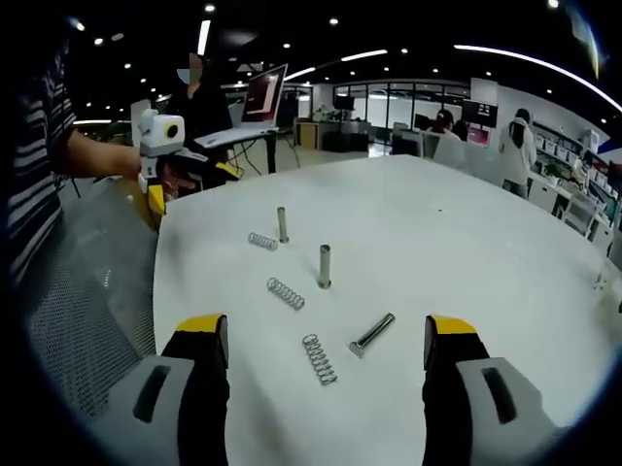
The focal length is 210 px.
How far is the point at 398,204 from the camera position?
462 mm

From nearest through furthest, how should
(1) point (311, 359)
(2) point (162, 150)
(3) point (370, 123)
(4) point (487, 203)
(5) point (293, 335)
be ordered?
(1) point (311, 359) < (5) point (293, 335) < (2) point (162, 150) < (4) point (487, 203) < (3) point (370, 123)

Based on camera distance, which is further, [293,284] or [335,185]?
[335,185]

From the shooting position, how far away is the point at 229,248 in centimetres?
31.9

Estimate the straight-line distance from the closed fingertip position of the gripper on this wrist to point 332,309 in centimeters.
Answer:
9.7

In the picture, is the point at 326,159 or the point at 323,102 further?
the point at 323,102

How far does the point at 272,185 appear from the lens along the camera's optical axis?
578 mm

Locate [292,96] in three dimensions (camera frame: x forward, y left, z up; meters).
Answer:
(4.704, 0.726, 3.666)

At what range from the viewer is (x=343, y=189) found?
54.2 centimetres

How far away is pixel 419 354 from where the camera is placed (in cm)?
15.9

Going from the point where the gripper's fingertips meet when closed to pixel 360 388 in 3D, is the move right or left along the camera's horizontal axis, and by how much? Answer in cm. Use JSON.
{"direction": "right", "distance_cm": 3.2}

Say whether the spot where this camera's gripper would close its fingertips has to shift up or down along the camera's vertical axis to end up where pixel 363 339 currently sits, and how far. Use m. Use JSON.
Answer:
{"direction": "down", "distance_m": 0.044}

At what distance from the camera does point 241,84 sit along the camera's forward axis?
4217 mm

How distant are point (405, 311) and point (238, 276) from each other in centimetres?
21.9

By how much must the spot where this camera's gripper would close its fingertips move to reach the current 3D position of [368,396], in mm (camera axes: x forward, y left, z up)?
(4, -38, -79)

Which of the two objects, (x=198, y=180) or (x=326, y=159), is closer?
(x=198, y=180)

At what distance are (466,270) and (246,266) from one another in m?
0.34

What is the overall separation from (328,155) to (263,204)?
4.20 m

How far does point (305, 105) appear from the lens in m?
5.10

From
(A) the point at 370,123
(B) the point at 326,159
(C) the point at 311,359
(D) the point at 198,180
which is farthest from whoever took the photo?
(A) the point at 370,123

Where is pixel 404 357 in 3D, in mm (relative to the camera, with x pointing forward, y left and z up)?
(159, -83, -122)

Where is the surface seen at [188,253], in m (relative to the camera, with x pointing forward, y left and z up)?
(0.302, 0.225, -0.039)

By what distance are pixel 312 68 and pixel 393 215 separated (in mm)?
6187

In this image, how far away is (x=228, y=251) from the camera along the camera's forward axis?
310mm

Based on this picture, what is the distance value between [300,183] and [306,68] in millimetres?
5966

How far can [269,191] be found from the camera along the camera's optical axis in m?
0.54

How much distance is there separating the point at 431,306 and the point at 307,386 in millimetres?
168
